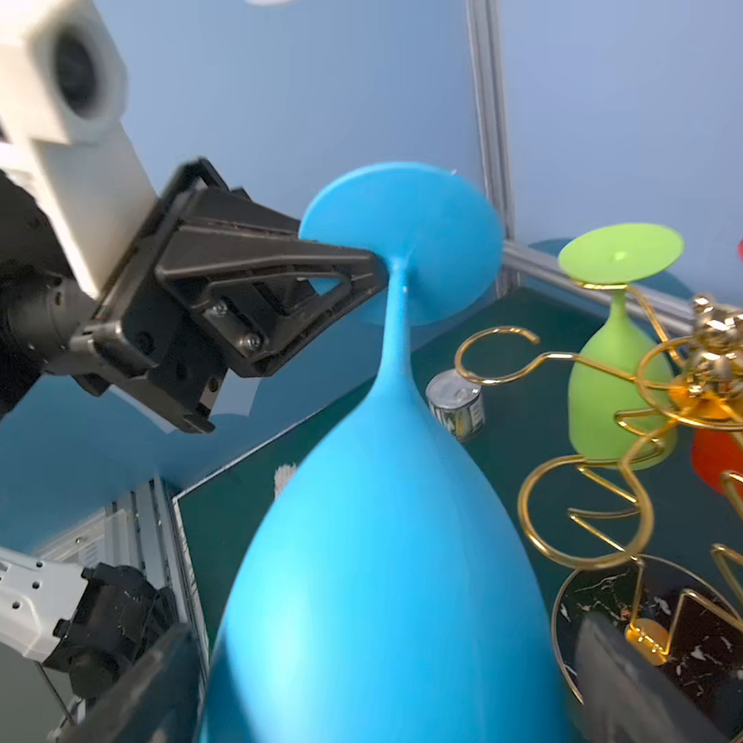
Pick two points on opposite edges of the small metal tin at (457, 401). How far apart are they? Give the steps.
Real span ≈ 9.3 cm
Edges: (434, 377), (482, 427)
Apparent span = √((482 − 434)² + (427 − 377)²) = 69 px
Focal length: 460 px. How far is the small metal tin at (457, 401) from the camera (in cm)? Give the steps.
Distance = focal length × real span ÷ apparent span = 460 × 9.3 ÷ 69 = 62.0 cm
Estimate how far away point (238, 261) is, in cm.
16.5
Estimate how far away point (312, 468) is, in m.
0.099
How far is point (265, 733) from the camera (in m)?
0.072
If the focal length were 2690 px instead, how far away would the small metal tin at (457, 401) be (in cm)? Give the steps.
Distance = focal length × real span ÷ apparent span = 2690 × 9.3 ÷ 69 = 362.6 cm
